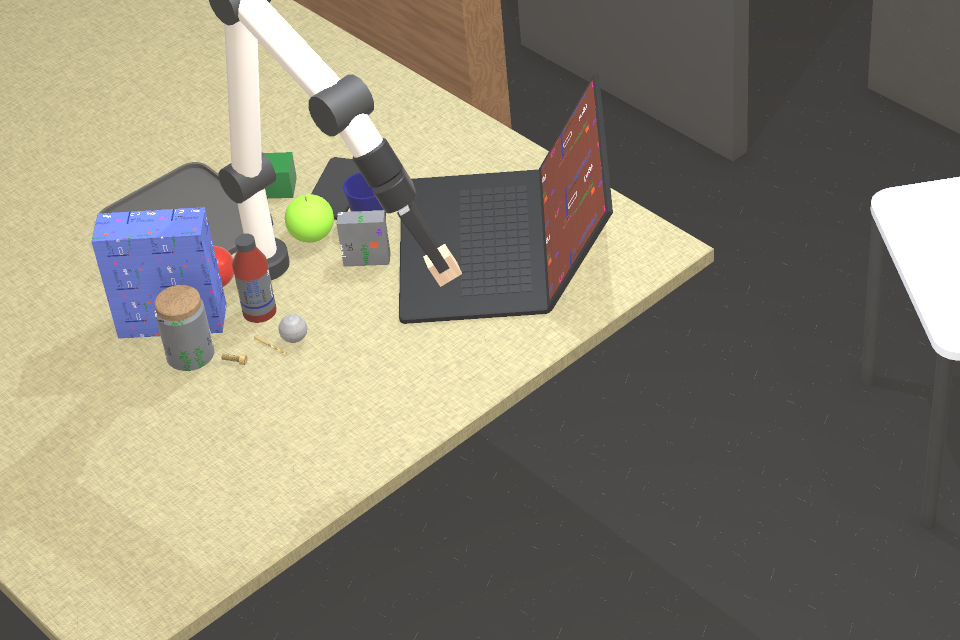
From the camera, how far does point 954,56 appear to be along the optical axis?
4.36 m

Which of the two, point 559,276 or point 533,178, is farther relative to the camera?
point 533,178

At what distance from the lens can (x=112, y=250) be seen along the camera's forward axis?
120.37 inches

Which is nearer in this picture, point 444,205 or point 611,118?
point 444,205

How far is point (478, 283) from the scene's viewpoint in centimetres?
319.1

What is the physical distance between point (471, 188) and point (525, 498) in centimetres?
70.1

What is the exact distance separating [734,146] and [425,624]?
1.42m

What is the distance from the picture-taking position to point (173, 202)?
3.42 m

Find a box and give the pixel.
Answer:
(156, 265)

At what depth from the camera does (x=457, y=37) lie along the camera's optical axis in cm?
427.0

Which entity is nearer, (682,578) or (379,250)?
(379,250)

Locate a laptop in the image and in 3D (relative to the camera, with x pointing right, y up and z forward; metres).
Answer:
[512,228], at (0.053, 0.149, 3.283)

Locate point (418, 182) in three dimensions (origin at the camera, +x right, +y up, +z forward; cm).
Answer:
(-10.3, 23.1, 339.2)

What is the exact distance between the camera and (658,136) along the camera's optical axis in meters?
4.56

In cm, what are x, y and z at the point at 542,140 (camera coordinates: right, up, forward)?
(14.2, 40.7, 458.3)

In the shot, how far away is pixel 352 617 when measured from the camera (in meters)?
3.61

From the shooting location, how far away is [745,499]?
374.1 cm

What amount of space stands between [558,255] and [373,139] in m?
0.51

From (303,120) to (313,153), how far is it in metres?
0.10
